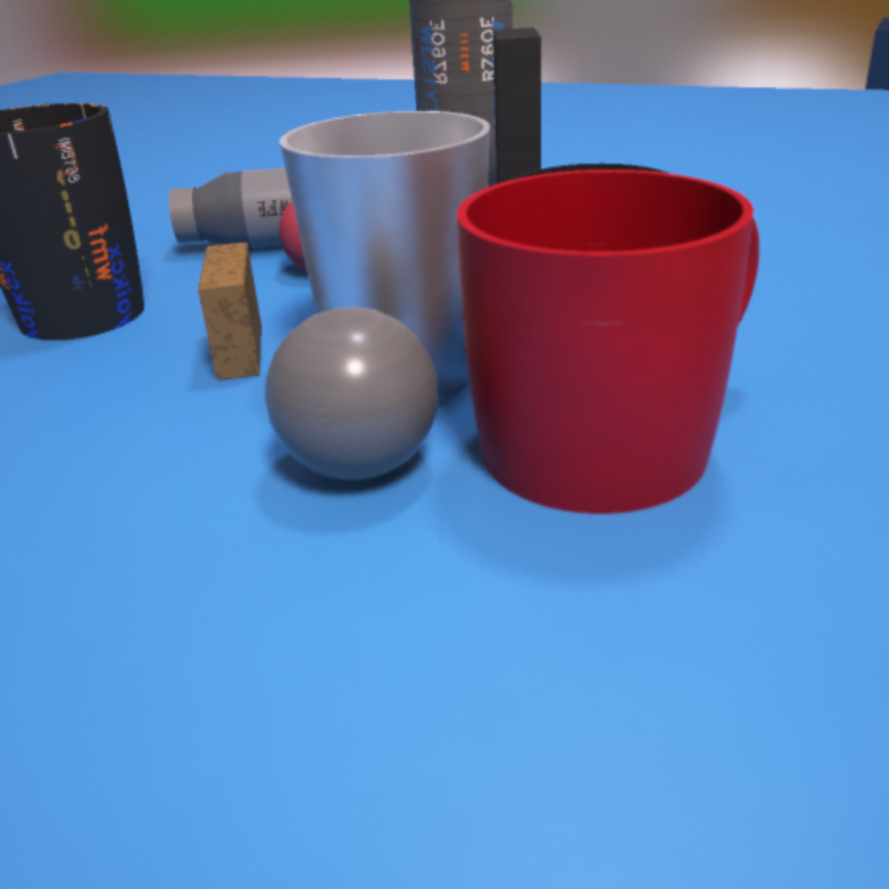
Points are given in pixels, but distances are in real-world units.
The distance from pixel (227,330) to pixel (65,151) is 109 mm.
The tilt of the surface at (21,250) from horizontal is 87°.
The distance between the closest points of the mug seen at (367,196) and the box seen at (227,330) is 26 mm.
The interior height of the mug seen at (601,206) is 77 mm.
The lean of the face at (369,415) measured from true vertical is 13°.
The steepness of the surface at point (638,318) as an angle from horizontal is 89°.
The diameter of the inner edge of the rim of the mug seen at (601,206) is 81 mm.
